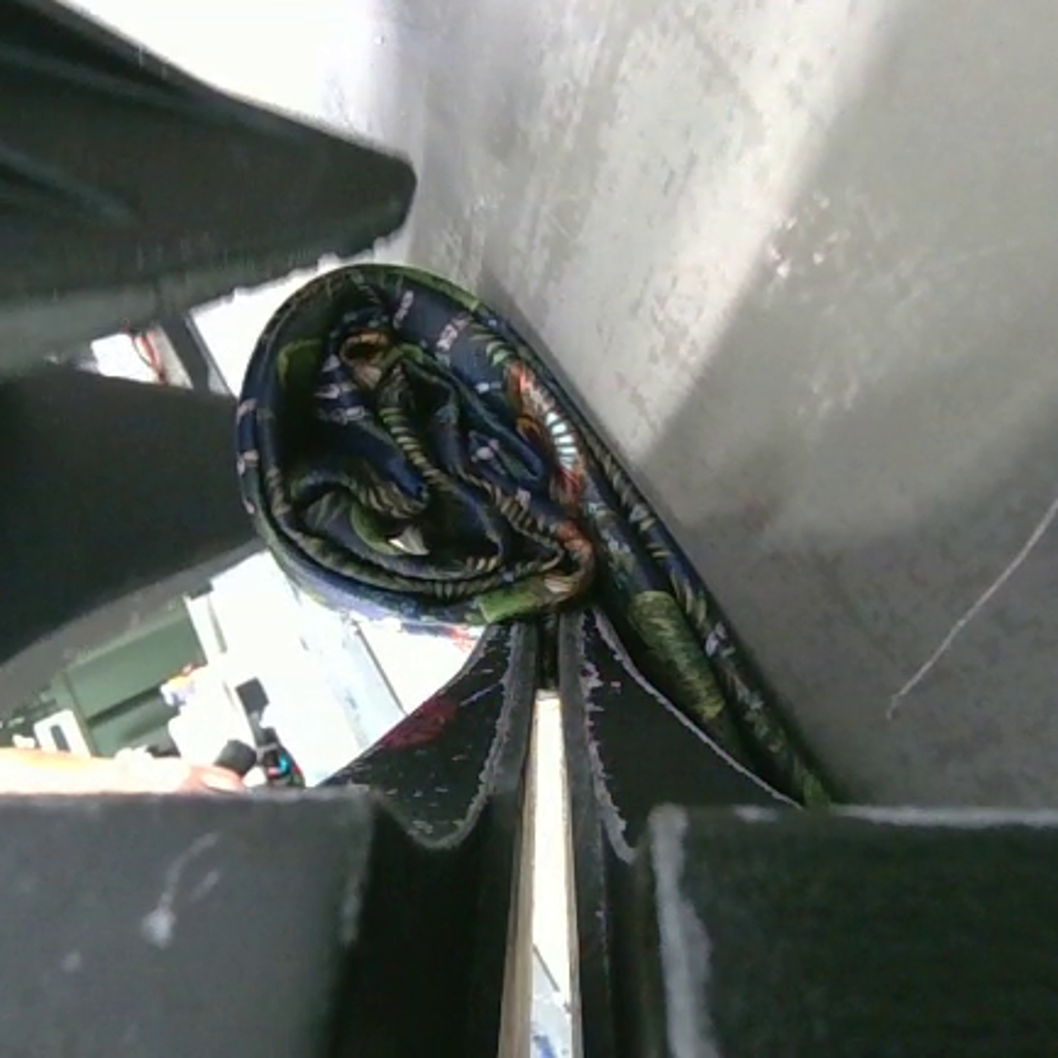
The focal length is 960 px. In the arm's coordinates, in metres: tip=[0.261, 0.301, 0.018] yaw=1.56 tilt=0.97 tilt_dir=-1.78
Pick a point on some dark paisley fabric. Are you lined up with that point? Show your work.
Dark paisley fabric: at (423, 475)
Where the gripper would land if it went straight down: (590, 593)
Gap right in the picture ≈ -0.011 m
Gap up in the picture ≈ 0.028 m
Picture right, in the arm's axes = (cos(yaw), sin(yaw)) = (cos(1.56), sin(1.56)) = (0.011, 1.000)
Picture up, in the arm's axes = (-sin(yaw), cos(yaw)) = (-1.000, 0.011)
Move = gap right × picture right + gap up × picture up = -0.011 × (0.011, 1.000) + 0.028 × (-1.000, 0.011) = (-0.028, -0.011) m
Target = tip + move = (0.261, 0.301) + (-0.028, -0.011) = (0.233, 0.290) m
Distance to move = √((-0.028)² + (-0.011)²) = 0.030 m
Lined up (within 0.02 m)? 0.030 ≥ 0.02, so no
